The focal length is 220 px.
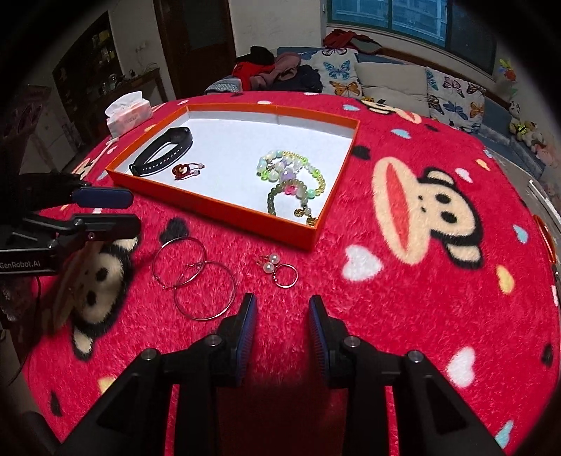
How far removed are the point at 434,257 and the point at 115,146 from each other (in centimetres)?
59.0

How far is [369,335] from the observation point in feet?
0.41

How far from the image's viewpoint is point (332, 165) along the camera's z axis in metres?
0.22

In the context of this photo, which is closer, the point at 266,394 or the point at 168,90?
the point at 266,394

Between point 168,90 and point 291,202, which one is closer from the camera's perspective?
point 291,202

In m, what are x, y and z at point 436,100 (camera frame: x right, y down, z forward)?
(1.183, -1.079, 1.046)

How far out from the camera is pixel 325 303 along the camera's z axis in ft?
0.46

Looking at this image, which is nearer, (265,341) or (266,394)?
(266,394)

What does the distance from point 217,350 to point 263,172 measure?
0.588 feet

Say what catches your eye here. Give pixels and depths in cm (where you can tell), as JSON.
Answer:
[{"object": "small red charm", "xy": [182, 171], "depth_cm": 23.2}, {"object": "orange tray", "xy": [224, 207], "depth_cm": 16.1}, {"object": "small ring", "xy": [278, 268]}, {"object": "fuzzy red monkey-print cloth", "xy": [420, 280], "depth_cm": 14.1}, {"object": "black wristband", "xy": [164, 150]}, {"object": "tissue box", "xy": [128, 114], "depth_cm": 35.3}]

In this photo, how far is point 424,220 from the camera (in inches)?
6.86

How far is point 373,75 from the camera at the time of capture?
115.4 centimetres

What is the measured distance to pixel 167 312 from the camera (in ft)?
0.45

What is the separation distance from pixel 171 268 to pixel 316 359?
130 mm

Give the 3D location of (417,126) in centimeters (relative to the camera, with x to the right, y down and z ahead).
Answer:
(24.6, -20.9, 29.0)

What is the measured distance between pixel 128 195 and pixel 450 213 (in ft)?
1.04

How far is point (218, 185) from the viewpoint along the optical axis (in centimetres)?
21.2

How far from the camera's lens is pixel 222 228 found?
0.602ft
